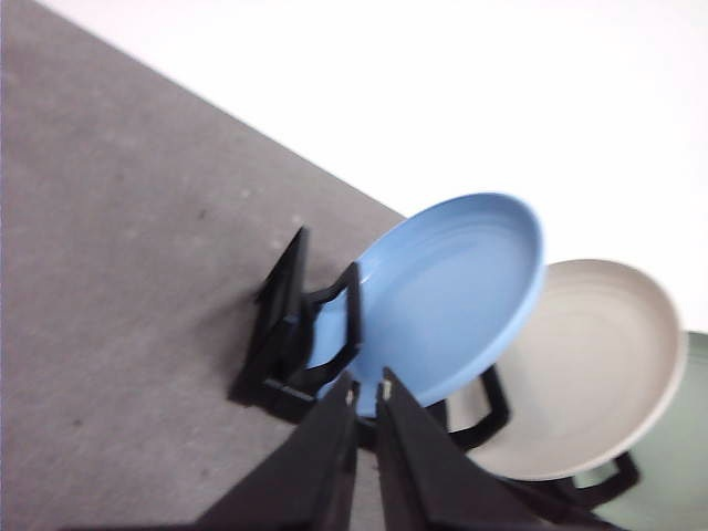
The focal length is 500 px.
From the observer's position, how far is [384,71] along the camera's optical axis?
68.0 centimetres

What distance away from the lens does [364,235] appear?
0.66m

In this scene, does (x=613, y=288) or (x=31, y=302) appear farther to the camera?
(x=613, y=288)

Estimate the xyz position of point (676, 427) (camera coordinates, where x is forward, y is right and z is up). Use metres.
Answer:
(0.462, 0.282, -0.149)

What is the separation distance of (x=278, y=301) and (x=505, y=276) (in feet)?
0.52

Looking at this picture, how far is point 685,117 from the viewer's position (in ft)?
2.39

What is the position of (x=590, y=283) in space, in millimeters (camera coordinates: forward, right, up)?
(440, 194, -17)

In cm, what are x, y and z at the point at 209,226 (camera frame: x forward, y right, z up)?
(47.3, -14.9, 3.6)

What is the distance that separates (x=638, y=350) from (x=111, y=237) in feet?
1.33

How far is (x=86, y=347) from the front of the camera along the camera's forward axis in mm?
302

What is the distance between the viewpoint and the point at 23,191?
14.55 inches

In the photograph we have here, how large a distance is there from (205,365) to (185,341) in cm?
2.3

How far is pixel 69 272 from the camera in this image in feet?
1.10

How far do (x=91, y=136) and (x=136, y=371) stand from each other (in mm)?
273

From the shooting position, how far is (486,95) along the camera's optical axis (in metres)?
0.70

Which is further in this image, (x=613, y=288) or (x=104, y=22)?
(x=104, y=22)

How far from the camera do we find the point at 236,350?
37.0 centimetres

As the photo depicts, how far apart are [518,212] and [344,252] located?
265 mm

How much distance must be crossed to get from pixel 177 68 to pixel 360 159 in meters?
0.27

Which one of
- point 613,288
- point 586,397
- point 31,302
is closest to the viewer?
point 31,302

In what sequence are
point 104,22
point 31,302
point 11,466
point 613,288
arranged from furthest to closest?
point 104,22
point 613,288
point 31,302
point 11,466

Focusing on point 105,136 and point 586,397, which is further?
point 105,136

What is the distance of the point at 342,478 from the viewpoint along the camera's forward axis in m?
0.09
